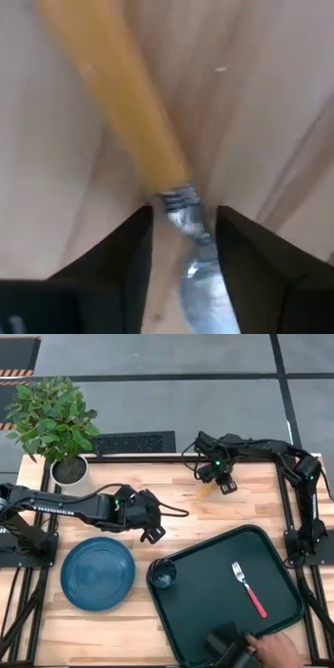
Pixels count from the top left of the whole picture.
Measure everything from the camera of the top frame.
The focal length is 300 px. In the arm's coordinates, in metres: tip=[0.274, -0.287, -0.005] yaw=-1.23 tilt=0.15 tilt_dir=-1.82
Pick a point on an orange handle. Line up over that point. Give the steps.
Orange handle: pixel (119, 93)
Where the gripper would land: (182, 219)
Offset right in the image: about -0.021 m
Offset up in the image: about 0.047 m
Image right, in the arm's axes = (cos(yaw), sin(yaw)) = (cos(-1.23), sin(-1.23)) = (0.334, -0.942)
Image up, in the arm's axes = (-sin(yaw), cos(yaw)) = (0.942, 0.334)
Move = offset right * image right + offset up * image up = -0.021 * (0.334, -0.942) + 0.047 * (0.942, 0.334) = (0.037, 0.035) m
New position = tip + move = (0.274, -0.287) + (0.037, 0.035) = (0.311, -0.252) m
Length of the move = sqrt(0.037^2 + 0.035^2) = 0.051 m
Lined up already (within 0.02 m)? 0.051 >= 0.02, so no
